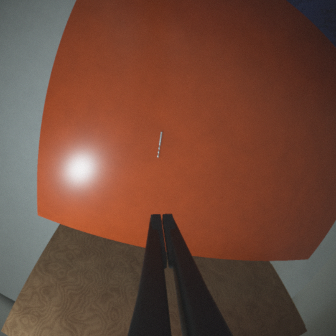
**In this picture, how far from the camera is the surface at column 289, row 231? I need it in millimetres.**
About 537 mm.

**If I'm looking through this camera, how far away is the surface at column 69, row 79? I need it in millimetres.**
About 306 mm.

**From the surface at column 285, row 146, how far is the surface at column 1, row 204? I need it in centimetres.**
About 237.4 cm.

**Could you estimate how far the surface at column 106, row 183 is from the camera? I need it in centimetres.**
About 39.8 cm.

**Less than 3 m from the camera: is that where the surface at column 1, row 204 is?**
Yes.

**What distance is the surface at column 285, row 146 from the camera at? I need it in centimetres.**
About 41.3 cm.

